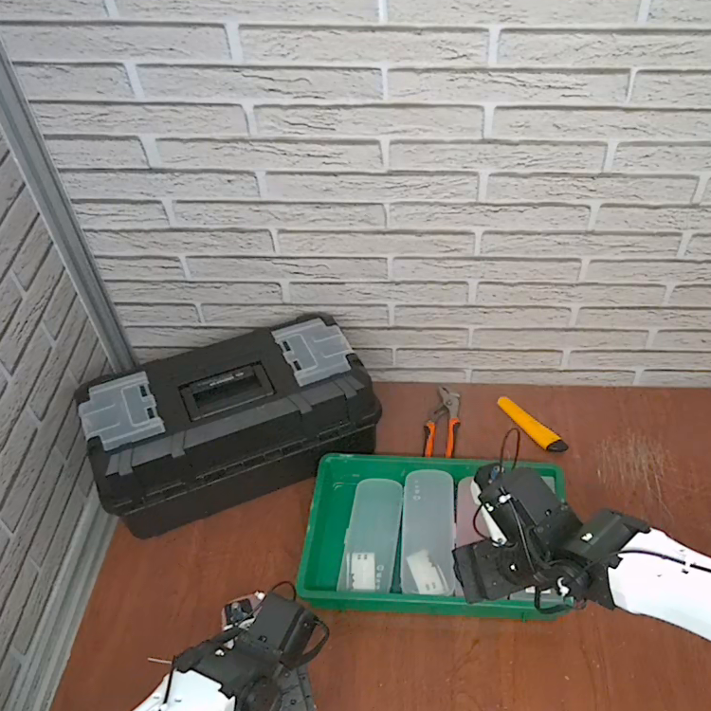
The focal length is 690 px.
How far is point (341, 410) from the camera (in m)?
0.997
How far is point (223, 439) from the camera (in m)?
0.949
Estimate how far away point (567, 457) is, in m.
1.143
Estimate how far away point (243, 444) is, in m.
0.947
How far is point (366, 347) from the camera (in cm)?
120.1
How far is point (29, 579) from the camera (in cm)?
96.4
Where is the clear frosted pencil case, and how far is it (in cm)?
(367, 564), 98.0 cm
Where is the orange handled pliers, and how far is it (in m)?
(451, 400), 1.205 m
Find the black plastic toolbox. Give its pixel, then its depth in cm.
(164, 438), 92.8 cm
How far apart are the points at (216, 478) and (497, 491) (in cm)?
47.7
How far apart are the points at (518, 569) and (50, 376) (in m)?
0.738
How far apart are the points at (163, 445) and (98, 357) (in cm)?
32.7
